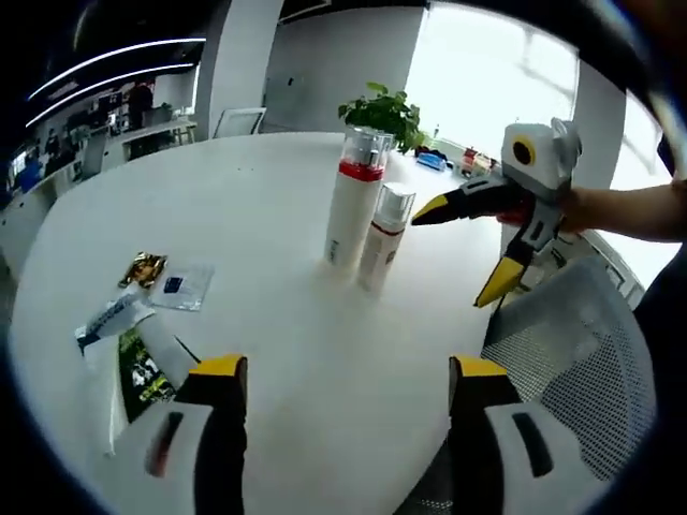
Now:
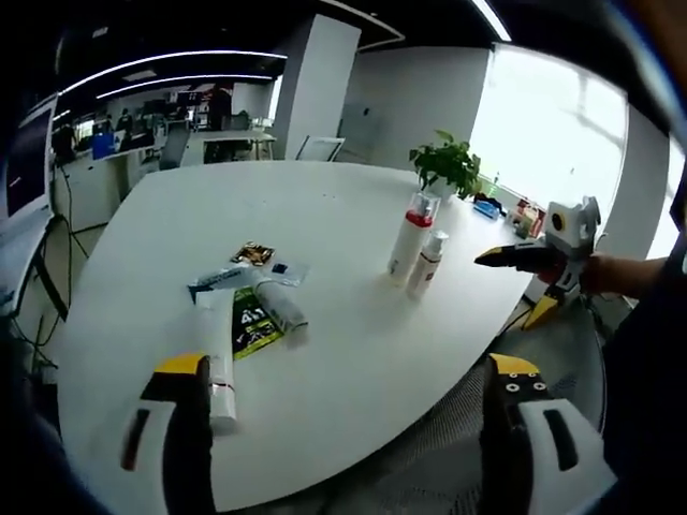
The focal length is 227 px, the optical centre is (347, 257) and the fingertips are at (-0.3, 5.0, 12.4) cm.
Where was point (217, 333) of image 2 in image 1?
[102, 412]
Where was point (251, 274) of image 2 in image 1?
[133, 305]
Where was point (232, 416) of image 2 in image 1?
out of view
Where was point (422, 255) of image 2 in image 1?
[374, 226]
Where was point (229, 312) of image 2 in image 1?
[115, 374]
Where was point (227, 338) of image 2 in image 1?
[117, 417]
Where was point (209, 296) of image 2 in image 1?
[95, 351]
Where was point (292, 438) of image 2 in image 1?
out of view
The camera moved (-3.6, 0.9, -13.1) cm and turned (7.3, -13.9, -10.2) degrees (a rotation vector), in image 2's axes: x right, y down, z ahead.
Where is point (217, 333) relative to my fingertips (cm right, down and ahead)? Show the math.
In image 1: (102, 412)
Lens distortion: too large to triangulate
Estimated depth ≈ 22.1 cm
Right of the camera ≈ -15.1 cm
Down from the camera ≈ 8.8 cm
From the fingertips = (right, down, depth) - fingertips = (-15.1, 8.8, 22.1) - (-0.3, 5.0, 12.4) = (-14.8, 3.8, 9.7) cm
Would closing now pinch that exact spot? no
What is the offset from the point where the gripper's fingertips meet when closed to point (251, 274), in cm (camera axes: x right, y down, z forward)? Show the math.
In image 1: (133, 305)
Lens distortion: too large to triangulate
Estimated depth ≈ 31.9 cm
Right of the camera ≈ -14.4 cm
Down from the camera ≈ 2.5 cm
From the fingertips = (right, down, depth) - fingertips = (-14.4, 2.5, 31.9) - (-0.3, 5.0, 12.4) = (-14.1, -2.5, 19.5) cm
Would closing now pinch that exact spot? no
